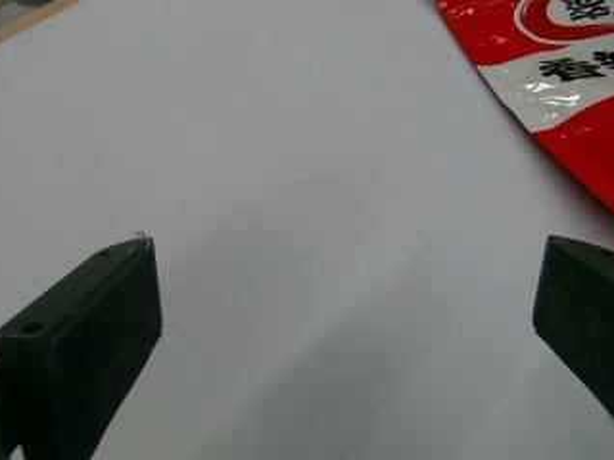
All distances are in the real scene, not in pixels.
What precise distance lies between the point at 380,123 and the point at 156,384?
15.4 cm

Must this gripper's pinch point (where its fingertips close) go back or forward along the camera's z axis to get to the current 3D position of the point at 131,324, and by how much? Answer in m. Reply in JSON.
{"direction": "back", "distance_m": 0.033}

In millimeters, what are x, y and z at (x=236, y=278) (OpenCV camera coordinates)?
(-29, 20, 170)

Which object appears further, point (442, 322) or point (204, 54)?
point (204, 54)

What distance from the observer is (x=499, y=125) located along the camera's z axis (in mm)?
194

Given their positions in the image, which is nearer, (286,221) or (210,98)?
(286,221)

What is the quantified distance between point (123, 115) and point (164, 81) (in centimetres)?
3.5

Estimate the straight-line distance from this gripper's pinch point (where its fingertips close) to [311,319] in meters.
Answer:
0.049

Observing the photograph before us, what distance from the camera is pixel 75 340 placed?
0.209 feet

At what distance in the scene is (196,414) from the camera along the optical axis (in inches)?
5.60

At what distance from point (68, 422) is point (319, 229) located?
0.126 m

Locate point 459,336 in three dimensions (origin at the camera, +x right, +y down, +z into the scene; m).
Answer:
(0.052, 0.037, 0.143)

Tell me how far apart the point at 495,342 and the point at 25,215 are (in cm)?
22.4

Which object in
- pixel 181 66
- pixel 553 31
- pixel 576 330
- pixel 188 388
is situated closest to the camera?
pixel 576 330

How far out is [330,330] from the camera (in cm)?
15.2

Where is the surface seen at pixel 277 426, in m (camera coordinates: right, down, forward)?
(-0.010, 0.065, 0.136)

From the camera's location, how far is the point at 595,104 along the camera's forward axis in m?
0.176

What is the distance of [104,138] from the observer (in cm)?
23.6

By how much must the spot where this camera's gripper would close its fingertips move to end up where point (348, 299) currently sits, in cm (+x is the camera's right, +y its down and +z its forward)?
(0.7, 1.9, 4.4)

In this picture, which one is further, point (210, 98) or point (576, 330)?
point (210, 98)

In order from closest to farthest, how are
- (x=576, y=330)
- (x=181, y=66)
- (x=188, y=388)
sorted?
(x=576, y=330), (x=188, y=388), (x=181, y=66)

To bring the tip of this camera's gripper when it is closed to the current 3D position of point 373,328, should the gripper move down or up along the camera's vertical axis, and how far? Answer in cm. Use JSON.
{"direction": "down", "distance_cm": 2.8}

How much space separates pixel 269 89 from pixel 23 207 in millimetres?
146

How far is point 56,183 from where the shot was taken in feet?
0.726

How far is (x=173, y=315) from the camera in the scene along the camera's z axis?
16.6 cm

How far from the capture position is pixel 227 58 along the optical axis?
263 millimetres

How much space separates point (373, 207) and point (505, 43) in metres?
0.129
